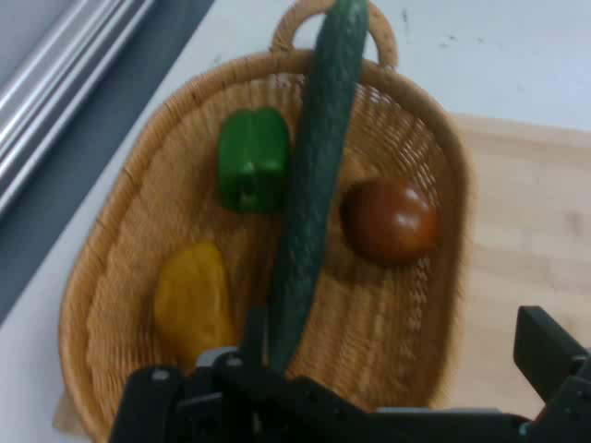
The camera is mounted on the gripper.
In the depth comparison of the cucumber at pixel (313, 185) and the spot at pixel (273, 93), the closer one is the cucumber at pixel (313, 185).
The estimated depth of the green pepper at pixel (252, 157) from the camera is 434 mm.
The distance from the camera to the tomato at pixel (391, 220) is 408 mm.
Of the pair the spot at pixel (22, 419) and the spot at pixel (26, 252), the one farther out is the spot at pixel (26, 252).
Comparing the spot at pixel (270, 35) and the spot at pixel (87, 260), the more distant object is the spot at pixel (270, 35).
The cucumber at pixel (313, 185) lies at a distance from the tomato at pixel (391, 220) of about 62 mm.
